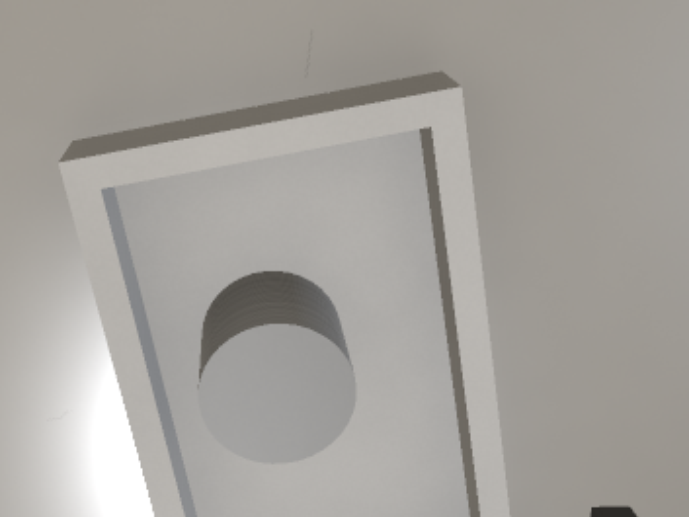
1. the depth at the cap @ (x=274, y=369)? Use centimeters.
Approximately 15.9cm.
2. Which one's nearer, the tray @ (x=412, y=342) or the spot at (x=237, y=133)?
The spot at (x=237, y=133).
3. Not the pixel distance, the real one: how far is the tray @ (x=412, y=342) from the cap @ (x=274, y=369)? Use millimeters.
Approximately 39mm.
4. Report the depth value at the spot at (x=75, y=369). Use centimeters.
Approximately 18.5cm.
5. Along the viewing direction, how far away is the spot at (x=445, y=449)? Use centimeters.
Approximately 19.8cm.
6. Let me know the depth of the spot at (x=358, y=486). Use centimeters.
Approximately 19.9cm.
